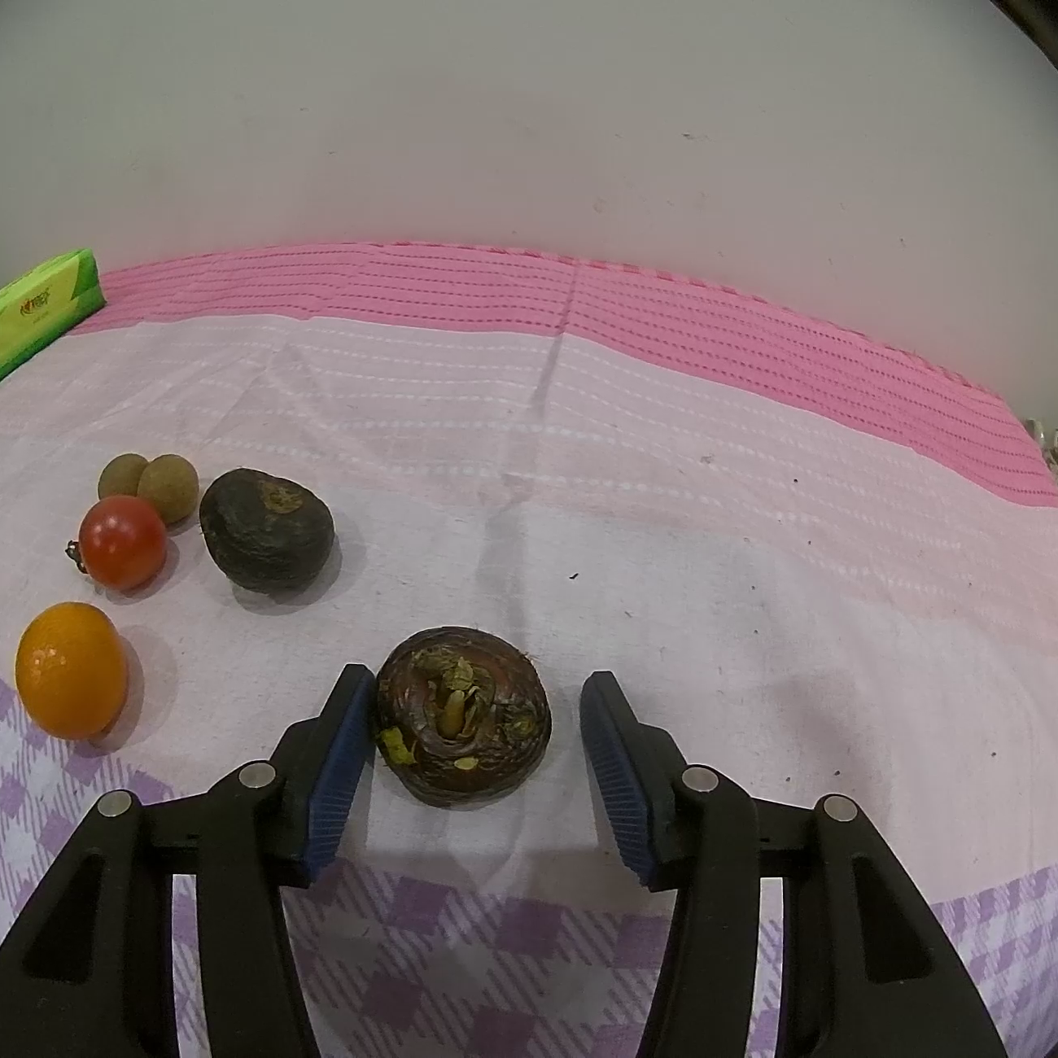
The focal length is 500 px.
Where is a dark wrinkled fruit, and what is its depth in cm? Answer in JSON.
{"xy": [463, 718], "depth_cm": 9.8}
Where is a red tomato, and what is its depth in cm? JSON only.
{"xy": [124, 534], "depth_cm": 12.7}
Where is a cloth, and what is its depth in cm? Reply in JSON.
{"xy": [824, 563], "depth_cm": 15.5}
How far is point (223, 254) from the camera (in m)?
0.365
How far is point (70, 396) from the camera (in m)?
0.220
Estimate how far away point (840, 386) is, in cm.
24.6
